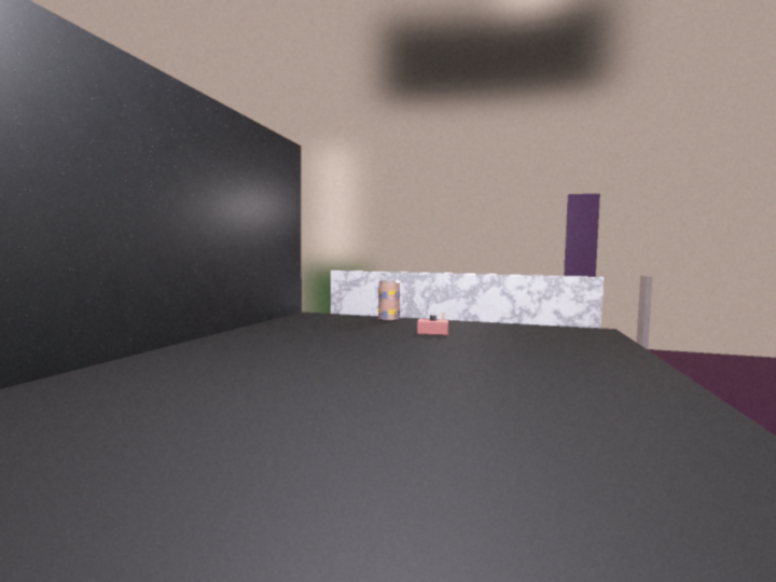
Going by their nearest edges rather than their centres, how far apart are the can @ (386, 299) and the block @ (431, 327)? 6.8 inches
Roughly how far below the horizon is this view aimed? 5 deg
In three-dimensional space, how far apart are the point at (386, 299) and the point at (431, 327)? 9.5 inches
